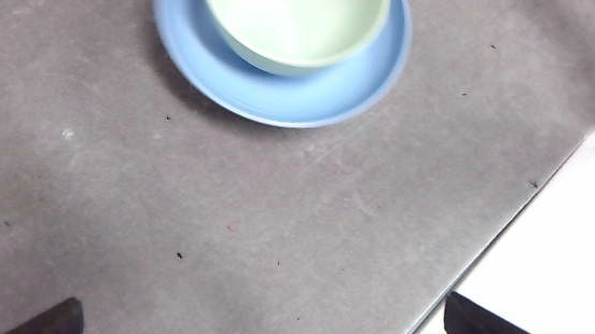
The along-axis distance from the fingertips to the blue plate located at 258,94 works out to 13.0 inches.
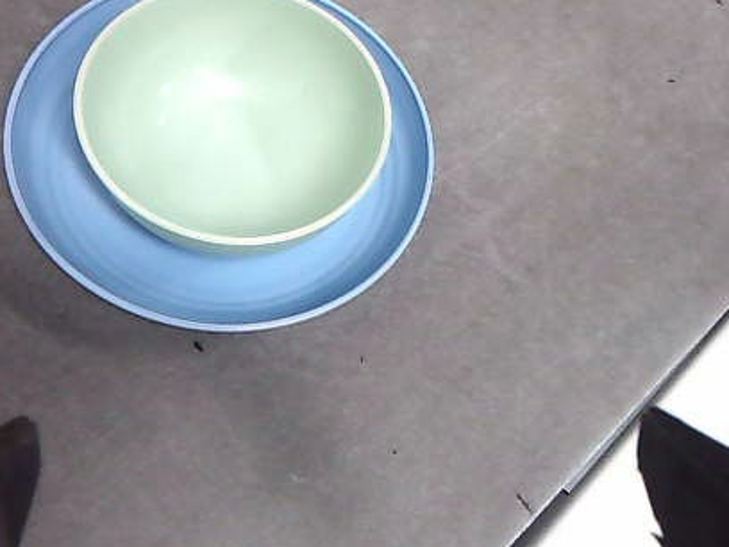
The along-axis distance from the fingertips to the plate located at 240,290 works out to 9.1 inches.
